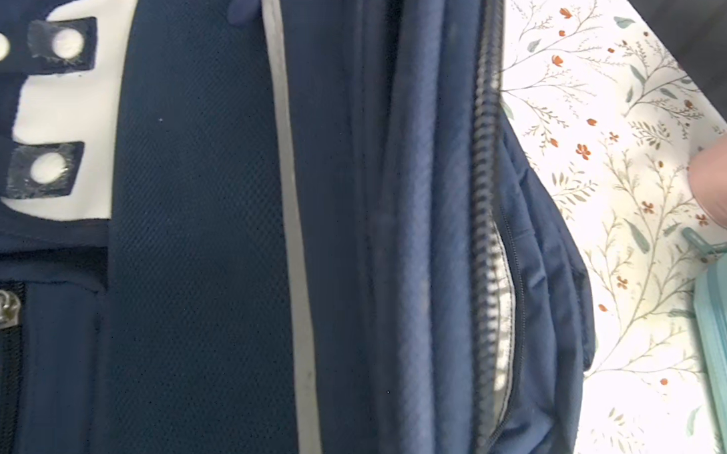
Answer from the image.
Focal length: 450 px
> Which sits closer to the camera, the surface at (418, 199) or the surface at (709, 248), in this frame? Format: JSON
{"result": "surface at (418, 199)"}
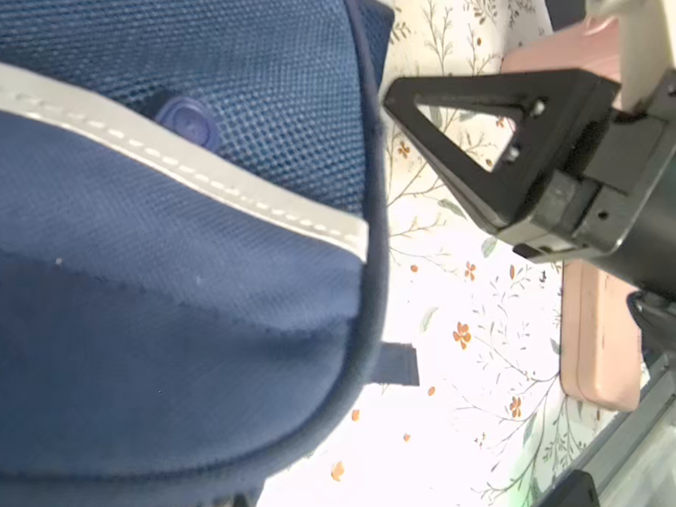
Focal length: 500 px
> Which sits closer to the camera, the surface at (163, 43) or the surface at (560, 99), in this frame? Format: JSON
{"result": "surface at (163, 43)"}
